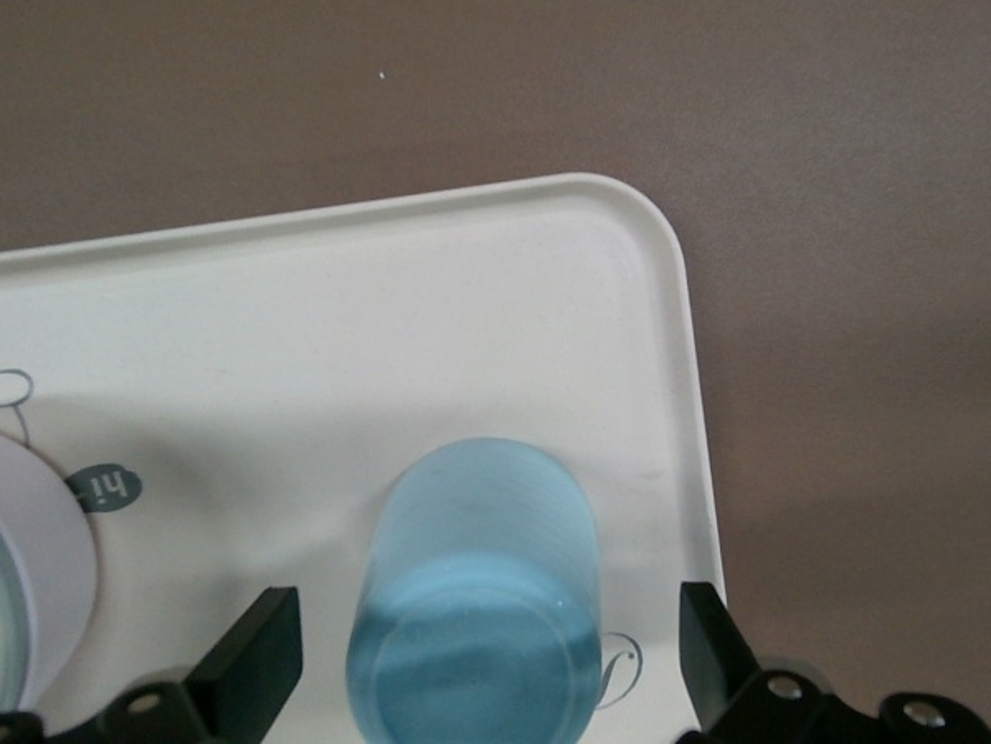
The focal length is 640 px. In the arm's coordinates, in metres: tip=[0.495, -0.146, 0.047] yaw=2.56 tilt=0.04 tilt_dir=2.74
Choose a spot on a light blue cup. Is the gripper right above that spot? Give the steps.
Light blue cup: pixel (474, 648)
Where the gripper would land: (493, 596)
Offset right in the image: about -0.003 m
Offset up in the image: about 0.004 m
Image right, in the arm's axes = (cos(yaw), sin(yaw)) = (cos(2.56), sin(2.56)) = (-0.836, 0.549)
Image up, in the arm's axes = (-sin(yaw), cos(yaw)) = (-0.549, -0.836)
Move = offset right * image right + offset up * image up = -0.003 * (-0.836, 0.549) + 0.004 * (-0.549, -0.836) = (0.000, -0.005) m
Goal = tip + move = (0.495, -0.146) + (0.000, -0.005) = (0.495, -0.151) m
Length of the move = sqrt(0.000^2 + (-0.005)^2) = 0.005 m
Lined up (within 0.02 m)? 0.005 < 0.02, so yes
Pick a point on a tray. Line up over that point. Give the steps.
Tray: pixel (240, 379)
Where the gripper would land: (493, 596)
Offset right in the image: about -0.082 m
Offset up in the image: about 0.052 m
Image right, in the arm's axes = (cos(yaw), sin(yaw)) = (cos(2.56), sin(2.56)) = (-0.836, 0.549)
Image up, in the arm's axes = (-sin(yaw), cos(yaw)) = (-0.549, -0.836)
Move = offset right * image right + offset up * image up = -0.082 * (-0.836, 0.549) + 0.052 * (-0.549, -0.836) = (0.040, -0.088) m
Goal = tip + move = (0.495, -0.146) + (0.040, -0.088) = (0.535, -0.234) m
Length of the move = sqrt(0.040^2 + (-0.088)^2) = 0.097 m
Lined up before moving (within 0.02 m)? 0.097 >= 0.02, so no
